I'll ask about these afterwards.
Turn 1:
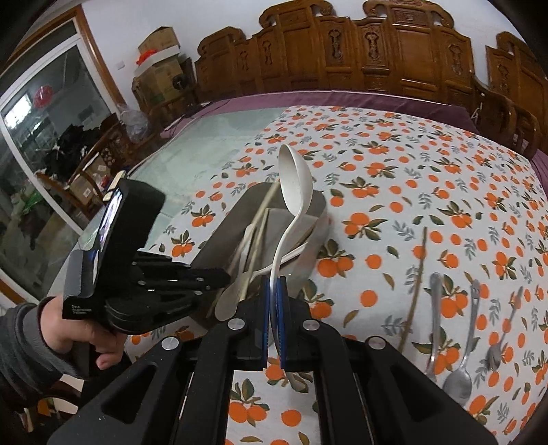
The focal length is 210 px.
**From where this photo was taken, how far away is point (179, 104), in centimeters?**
148.1 centimeters.

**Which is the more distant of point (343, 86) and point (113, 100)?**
Point (113, 100).

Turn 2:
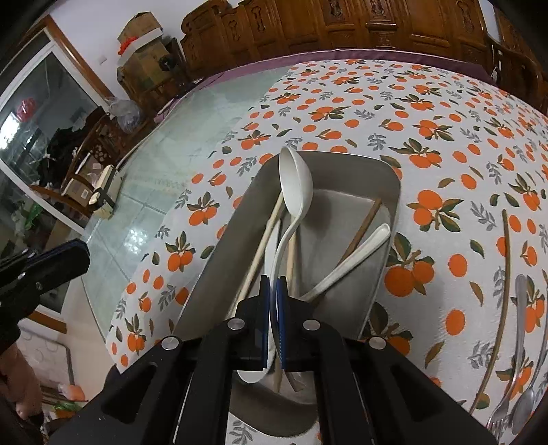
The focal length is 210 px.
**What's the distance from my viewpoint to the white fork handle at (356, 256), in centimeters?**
16.1 centimeters.

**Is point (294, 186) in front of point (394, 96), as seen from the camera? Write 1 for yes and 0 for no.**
1

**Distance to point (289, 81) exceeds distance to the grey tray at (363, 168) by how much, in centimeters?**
23.6 centimeters.

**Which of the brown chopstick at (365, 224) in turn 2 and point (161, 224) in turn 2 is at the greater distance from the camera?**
Point (161, 224) in turn 2.

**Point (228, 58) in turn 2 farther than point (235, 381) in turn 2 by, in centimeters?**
97.0 centimeters.

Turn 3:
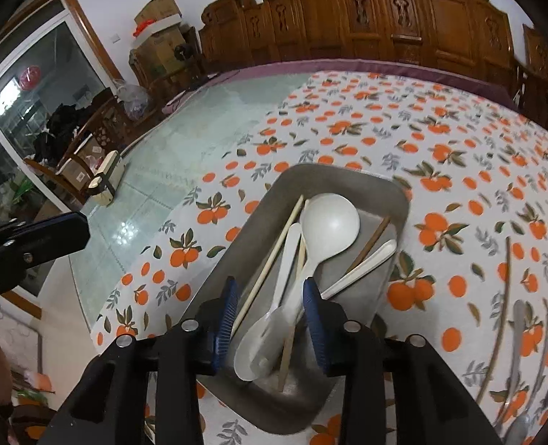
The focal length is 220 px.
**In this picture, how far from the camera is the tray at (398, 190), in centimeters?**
16.3 centimeters.

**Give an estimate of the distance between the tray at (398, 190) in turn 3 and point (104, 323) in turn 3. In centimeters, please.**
40.1 centimeters.

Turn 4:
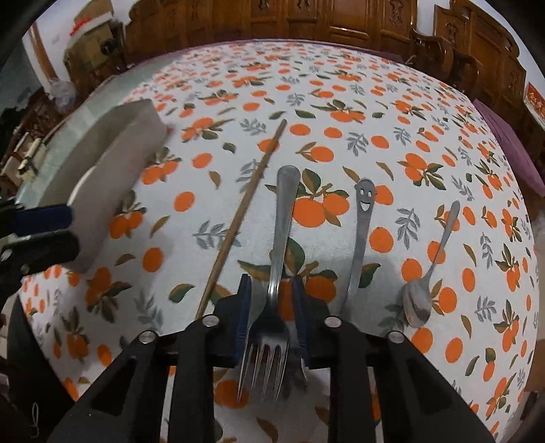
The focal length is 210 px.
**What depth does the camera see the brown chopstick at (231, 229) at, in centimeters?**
15.5 centimeters.

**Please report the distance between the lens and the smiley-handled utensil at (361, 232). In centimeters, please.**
14.5 centimeters.

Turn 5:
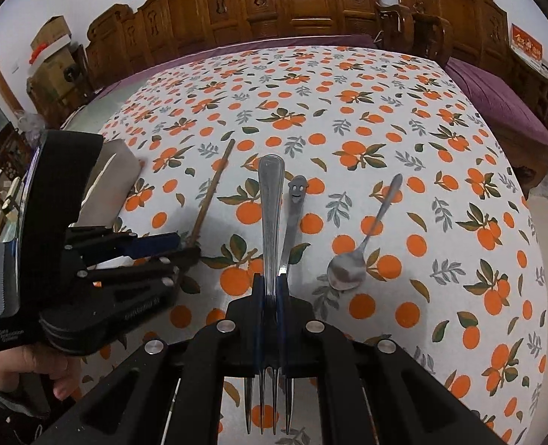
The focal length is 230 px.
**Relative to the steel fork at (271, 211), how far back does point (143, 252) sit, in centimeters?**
2.8 centimeters.

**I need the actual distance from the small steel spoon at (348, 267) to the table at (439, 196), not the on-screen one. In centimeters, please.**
12.9 centimeters.

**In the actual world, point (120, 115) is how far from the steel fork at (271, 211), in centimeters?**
55.9 centimeters.

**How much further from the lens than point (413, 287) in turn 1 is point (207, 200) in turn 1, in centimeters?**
20.9 centimeters.

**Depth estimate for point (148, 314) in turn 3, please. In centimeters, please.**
22.5 centimeters.

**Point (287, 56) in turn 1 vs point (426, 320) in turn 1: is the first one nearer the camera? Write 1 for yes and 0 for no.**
0

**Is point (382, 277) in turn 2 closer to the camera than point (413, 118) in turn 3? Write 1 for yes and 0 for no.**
1

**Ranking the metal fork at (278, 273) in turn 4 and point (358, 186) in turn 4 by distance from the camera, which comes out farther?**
Point (358, 186) in turn 4.

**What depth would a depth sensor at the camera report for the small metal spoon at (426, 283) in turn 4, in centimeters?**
12.1 centimeters.

